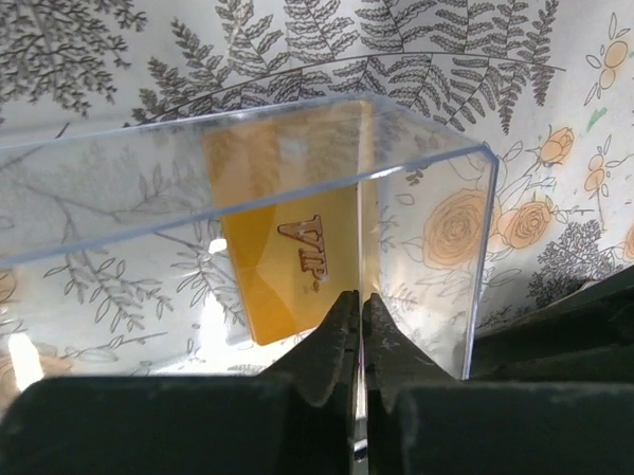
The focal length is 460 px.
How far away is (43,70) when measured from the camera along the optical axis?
0.122 meters

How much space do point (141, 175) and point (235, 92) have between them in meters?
0.037

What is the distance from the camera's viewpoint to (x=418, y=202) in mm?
186

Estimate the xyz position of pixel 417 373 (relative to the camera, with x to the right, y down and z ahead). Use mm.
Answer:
(18, 25, 80)

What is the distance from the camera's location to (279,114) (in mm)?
146

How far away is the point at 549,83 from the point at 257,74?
0.392 ft

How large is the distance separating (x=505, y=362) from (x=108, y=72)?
146 millimetres

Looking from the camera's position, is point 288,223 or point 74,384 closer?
point 74,384

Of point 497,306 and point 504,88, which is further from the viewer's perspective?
point 497,306

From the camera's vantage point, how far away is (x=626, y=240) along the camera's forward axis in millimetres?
250

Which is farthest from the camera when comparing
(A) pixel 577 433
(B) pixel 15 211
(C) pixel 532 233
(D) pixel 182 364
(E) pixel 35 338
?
(C) pixel 532 233

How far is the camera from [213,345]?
182 mm

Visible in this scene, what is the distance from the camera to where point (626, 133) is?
0.678ft

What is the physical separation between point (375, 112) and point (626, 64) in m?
0.126

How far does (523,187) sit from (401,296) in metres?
0.075

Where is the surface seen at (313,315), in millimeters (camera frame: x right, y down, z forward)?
(-1, 30, 175)

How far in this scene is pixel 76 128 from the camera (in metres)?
0.131

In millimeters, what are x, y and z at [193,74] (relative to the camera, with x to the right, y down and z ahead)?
(-35, -46, 133)

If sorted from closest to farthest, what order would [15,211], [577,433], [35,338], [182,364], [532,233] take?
1. [577,433]
2. [15,211]
3. [35,338]
4. [182,364]
5. [532,233]

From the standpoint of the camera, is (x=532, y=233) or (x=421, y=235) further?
(x=532, y=233)

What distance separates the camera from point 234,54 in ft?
0.440

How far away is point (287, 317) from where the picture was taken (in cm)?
17.2

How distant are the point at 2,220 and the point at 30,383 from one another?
0.200ft
